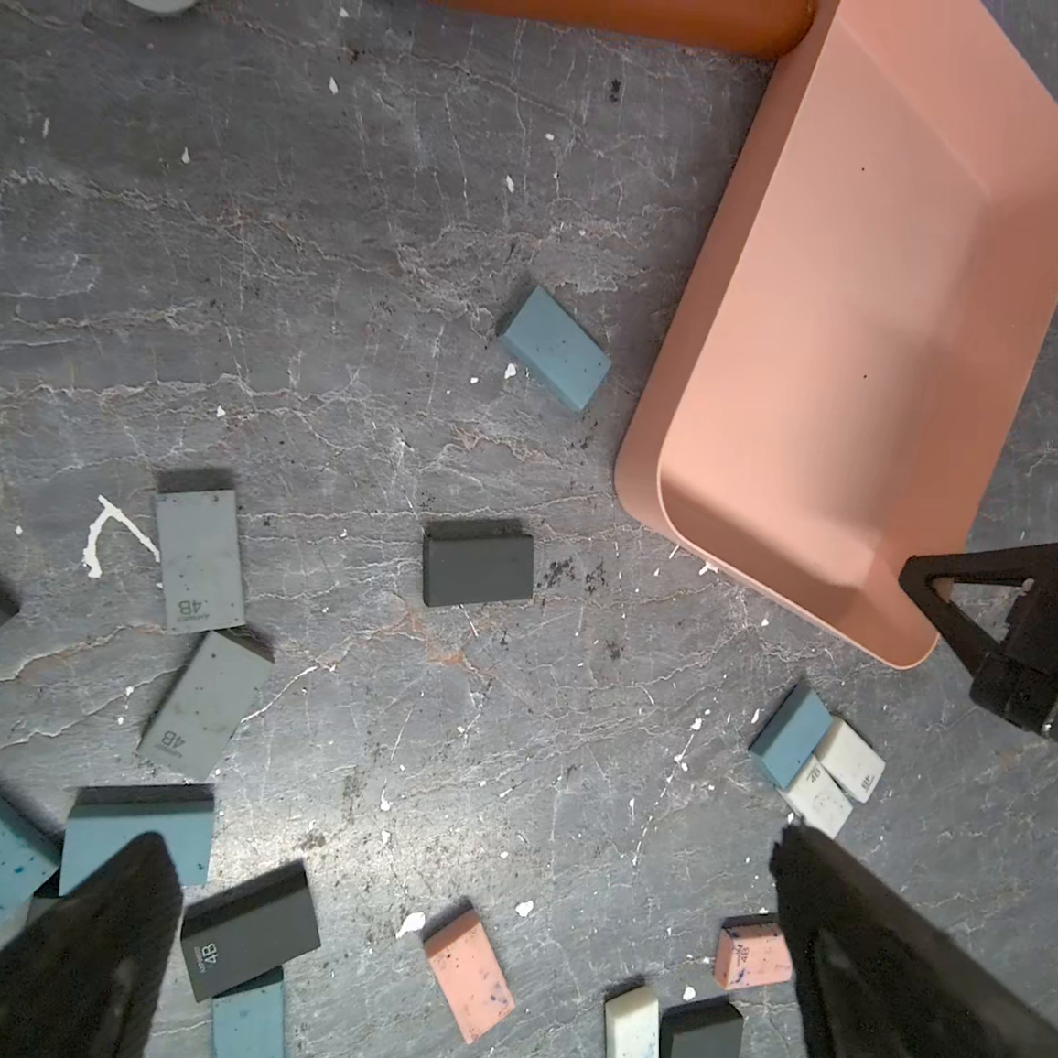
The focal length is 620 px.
Question: What's the grasp width for the eraser near x=476, y=577?
A: 6.5 centimeters
B: 4.5 centimeters
C: 9.4 centimeters
D: 3.1 centimeters
Answer: B

Question: What's the distance from my viewpoint to the eraser near x=476, y=577?
A: 47.8 centimeters
B: 23.9 centimeters
Answer: B

